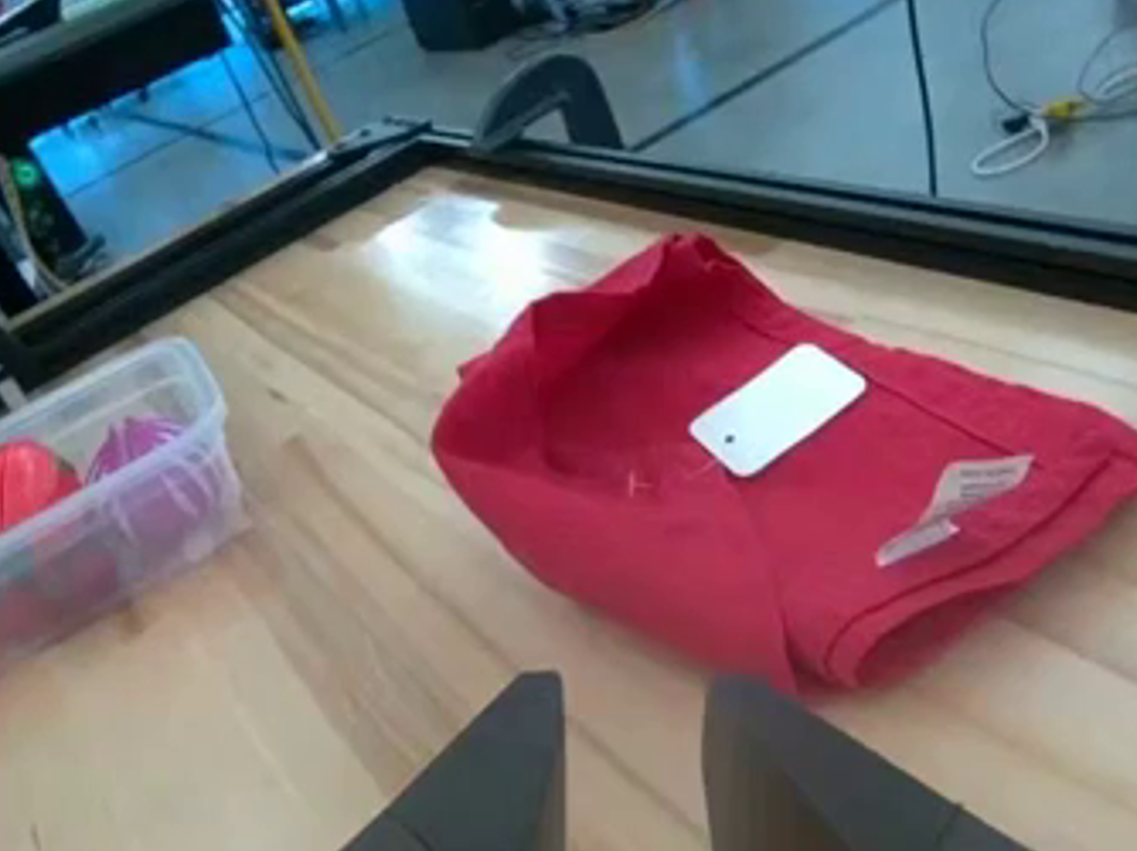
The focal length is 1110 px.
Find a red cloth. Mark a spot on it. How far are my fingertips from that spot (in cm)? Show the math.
Where the fingertips would meet: pixel (647, 707), depth ≈ 10.9 cm
Red cloth: pixel (713, 556), depth ≈ 29.1 cm
Ahead = object depth - fingertip depth = 29.1 - 10.9 = 18.2 cm
Right of the fingertips ≈ 3.5 cm
Down from the fingertips ≈ -0.9 cm
Straight-line distance = √(ahead² + right² + down²) = √(18.2² + 3.5² + (-0.9)²) = 18.6 cm
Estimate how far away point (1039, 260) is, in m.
0.379
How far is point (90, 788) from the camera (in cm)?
34.7
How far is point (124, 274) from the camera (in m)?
0.737
